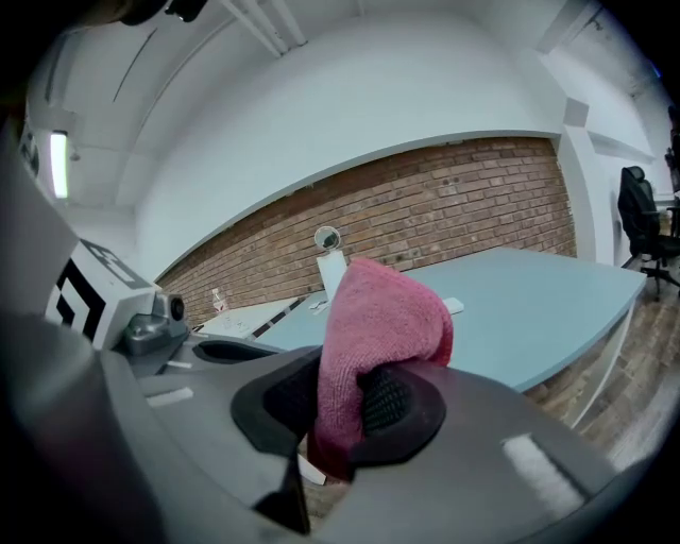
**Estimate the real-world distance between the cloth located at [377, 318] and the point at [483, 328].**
31.3 centimeters.

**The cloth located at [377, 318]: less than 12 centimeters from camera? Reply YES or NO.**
YES.

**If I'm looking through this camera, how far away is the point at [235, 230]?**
112.8 centimeters.

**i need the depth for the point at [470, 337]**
24.0 centimeters.

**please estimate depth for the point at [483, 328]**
24.2 centimeters.

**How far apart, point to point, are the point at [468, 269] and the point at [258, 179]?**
122.7 centimeters.

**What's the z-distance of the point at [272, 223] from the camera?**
103.7 centimeters.

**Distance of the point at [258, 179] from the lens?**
86.5 centimeters.

